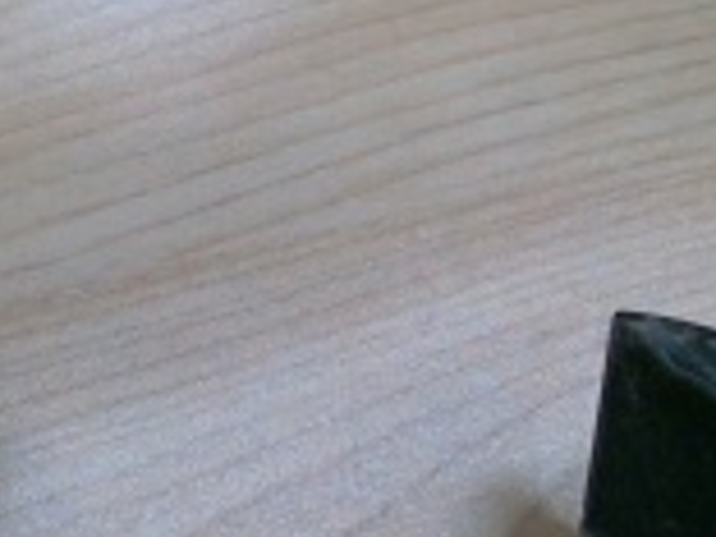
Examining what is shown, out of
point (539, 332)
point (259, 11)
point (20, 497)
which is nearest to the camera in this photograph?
point (20, 497)

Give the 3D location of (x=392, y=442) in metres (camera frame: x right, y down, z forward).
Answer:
(0.004, 0.020, 0.113)

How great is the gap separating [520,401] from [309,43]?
5.9 cm

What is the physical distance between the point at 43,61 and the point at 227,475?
6.4 centimetres

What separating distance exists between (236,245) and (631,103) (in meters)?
0.061

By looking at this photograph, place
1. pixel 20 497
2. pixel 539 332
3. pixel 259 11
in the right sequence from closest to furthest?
pixel 20 497, pixel 539 332, pixel 259 11

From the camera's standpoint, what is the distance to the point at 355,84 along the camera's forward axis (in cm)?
14.2

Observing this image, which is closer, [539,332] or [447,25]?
[539,332]

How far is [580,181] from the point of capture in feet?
0.459

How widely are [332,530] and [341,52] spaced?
6.9 cm

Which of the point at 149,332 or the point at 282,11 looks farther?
the point at 282,11

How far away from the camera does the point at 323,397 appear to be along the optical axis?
115 millimetres

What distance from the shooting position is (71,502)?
0.334 ft

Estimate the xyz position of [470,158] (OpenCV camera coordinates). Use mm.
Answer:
(14, -14, 138)

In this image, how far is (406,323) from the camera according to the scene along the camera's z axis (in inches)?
4.82

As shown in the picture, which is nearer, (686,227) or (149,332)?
(149,332)

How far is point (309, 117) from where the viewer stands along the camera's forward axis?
0.450ft

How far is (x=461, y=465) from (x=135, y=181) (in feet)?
0.174

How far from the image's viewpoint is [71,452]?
105mm

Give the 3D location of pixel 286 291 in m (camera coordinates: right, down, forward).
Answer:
(-0.009, 0.003, 0.122)

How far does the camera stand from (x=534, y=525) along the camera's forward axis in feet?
0.366

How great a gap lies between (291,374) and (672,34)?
3.19 inches

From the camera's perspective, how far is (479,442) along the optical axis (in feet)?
0.379
